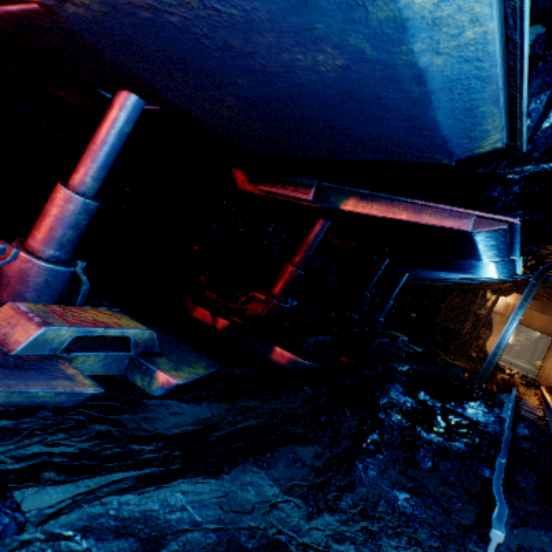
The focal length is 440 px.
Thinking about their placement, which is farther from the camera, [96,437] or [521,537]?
[521,537]

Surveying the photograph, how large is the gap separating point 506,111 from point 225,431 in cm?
237

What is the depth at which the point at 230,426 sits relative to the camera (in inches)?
111

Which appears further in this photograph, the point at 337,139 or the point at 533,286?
the point at 533,286

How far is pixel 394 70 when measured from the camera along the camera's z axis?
1.78 meters

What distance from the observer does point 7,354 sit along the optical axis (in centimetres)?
229

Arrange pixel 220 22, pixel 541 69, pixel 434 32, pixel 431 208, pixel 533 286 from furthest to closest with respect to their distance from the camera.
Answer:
pixel 533 286 > pixel 431 208 > pixel 541 69 > pixel 220 22 > pixel 434 32

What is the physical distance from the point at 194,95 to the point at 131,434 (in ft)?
6.00

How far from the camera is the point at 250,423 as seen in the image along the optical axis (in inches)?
116

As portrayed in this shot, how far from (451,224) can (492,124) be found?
173 centimetres

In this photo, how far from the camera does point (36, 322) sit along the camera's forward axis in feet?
7.96

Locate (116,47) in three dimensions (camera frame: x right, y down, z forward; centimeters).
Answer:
(-74, -109, 221)

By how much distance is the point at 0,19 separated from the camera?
2.28m

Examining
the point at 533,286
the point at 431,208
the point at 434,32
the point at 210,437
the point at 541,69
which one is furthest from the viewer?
the point at 533,286

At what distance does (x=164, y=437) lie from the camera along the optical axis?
237 centimetres

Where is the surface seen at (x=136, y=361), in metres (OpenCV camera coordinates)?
(-0.84, 0.54, 2.88)

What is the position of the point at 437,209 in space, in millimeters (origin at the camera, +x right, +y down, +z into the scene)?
(1497, -613, 3878)

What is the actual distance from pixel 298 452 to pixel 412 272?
731 cm

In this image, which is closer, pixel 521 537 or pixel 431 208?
pixel 521 537

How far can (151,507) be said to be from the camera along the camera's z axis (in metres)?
1.79

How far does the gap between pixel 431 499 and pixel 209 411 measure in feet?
5.18

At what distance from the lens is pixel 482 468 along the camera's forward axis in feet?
12.8

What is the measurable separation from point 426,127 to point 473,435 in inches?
159
